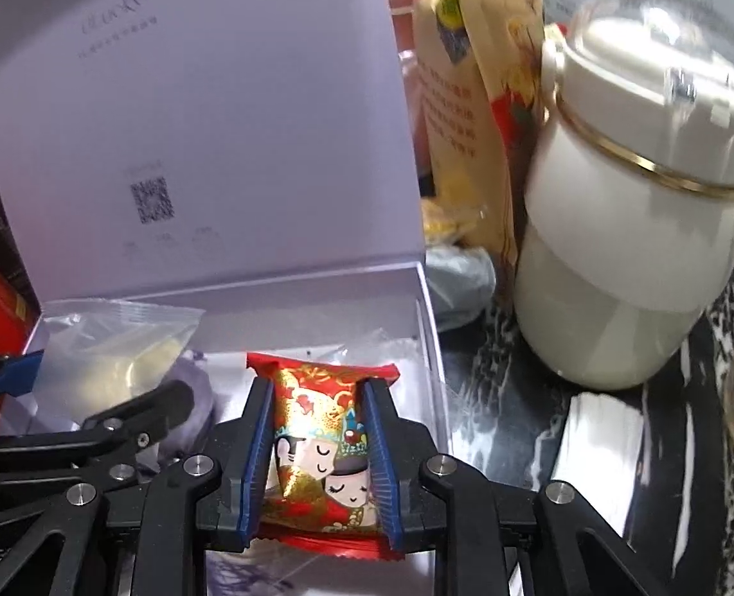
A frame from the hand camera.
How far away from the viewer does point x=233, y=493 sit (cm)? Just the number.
6.8
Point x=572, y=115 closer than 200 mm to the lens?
yes
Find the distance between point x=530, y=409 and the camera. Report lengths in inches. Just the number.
6.7
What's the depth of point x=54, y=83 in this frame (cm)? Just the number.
12.0
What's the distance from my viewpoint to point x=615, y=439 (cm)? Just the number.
13.6
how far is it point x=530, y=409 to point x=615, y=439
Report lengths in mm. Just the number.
46
